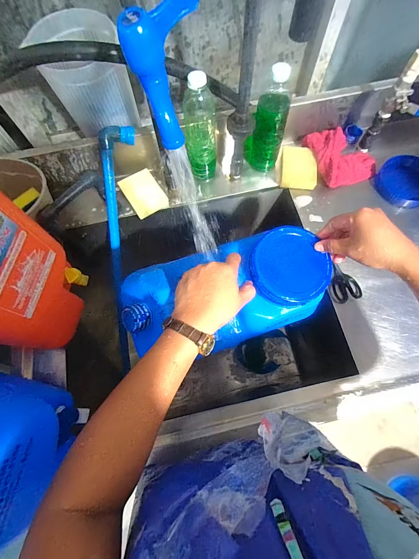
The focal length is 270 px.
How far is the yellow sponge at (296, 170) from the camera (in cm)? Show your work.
Endpoints: (298, 146), (298, 189)
Real size ~ 10.3 cm
Apparent size = 189 - 146 = 43 px
Distance from the camera = focal length * real size / apparent size = 270 * 10.3 / 43 = 64.7 cm
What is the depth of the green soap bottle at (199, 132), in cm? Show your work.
Endpoints: (196, 69), (204, 180)
Real size ~ 22.9 cm
Apparent size = sqrt((204 - 196)**2 + (180 - 69)**2) = 111 px
Distance from the camera = focal length * real size / apparent size = 270 * 22.9 / 111 = 55.7 cm
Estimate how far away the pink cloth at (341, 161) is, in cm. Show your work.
Endpoints: (325, 129), (355, 183)
Real size ~ 14.3 cm
Apparent size = sqrt((355 - 325)**2 + (183 - 129)**2) = 62 px
Distance from the camera = focal length * real size / apparent size = 270 * 14.3 / 62 = 62.3 cm
